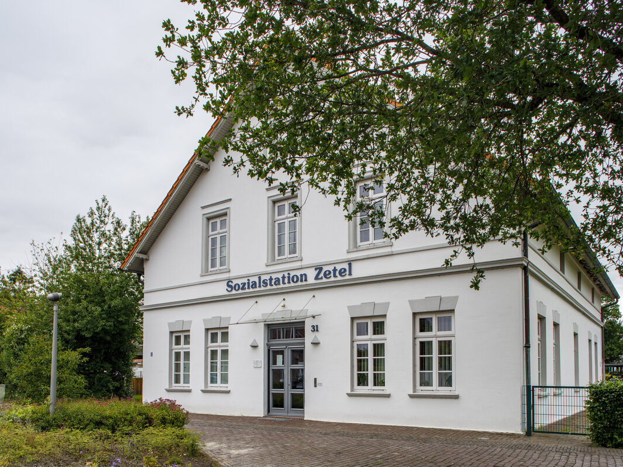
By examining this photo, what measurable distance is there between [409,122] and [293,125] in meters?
1.80

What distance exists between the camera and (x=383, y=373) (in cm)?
1491

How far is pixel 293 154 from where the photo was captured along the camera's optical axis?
9554 mm

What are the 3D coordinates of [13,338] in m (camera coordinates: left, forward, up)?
(12.14, 25.34, -4.27)

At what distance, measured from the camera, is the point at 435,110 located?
8038mm

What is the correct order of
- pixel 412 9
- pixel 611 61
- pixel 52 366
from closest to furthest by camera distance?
pixel 611 61 → pixel 412 9 → pixel 52 366

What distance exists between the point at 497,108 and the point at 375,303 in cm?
733

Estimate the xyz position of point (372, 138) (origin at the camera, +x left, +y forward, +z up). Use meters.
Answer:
(-0.92, 9.40, 1.43)

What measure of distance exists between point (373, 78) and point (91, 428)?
7.82 m

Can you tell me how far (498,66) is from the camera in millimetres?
7556

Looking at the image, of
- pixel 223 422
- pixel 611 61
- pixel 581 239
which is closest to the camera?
pixel 611 61

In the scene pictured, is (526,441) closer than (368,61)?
No

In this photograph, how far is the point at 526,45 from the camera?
24.7 ft

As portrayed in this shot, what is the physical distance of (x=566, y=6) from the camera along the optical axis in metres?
7.95

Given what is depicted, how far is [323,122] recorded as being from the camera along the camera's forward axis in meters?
9.27

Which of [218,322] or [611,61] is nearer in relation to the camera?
[611,61]

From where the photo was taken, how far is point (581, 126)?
28.3 feet

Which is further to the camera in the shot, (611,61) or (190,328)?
(190,328)

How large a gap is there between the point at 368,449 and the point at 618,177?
6214mm

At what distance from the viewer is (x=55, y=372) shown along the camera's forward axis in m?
13.3

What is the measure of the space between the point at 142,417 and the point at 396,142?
6.88m

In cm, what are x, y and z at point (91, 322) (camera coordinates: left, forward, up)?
(787, 2225, -318)

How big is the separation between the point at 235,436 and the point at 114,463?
525 cm
